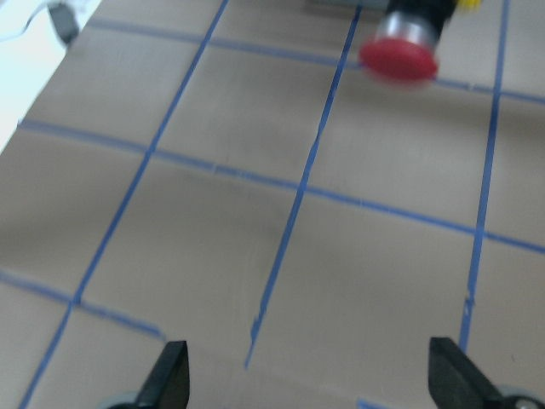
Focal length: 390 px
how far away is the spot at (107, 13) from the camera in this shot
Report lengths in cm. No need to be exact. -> 72 cm.
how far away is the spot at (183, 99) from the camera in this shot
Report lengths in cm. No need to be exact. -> 63 cm.
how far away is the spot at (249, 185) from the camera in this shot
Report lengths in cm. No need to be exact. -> 56 cm.
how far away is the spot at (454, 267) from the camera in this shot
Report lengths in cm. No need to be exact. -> 50 cm.
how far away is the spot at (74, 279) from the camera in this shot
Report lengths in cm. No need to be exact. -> 53 cm.
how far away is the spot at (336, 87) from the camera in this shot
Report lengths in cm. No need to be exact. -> 62 cm.
